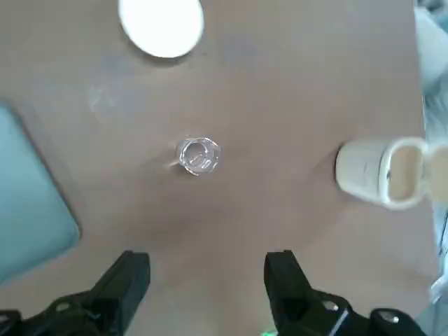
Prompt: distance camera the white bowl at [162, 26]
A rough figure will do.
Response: Approximately 42cm.

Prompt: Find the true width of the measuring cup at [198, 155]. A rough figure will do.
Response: Close to 8cm.

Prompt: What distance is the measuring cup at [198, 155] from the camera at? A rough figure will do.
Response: Around 50cm.

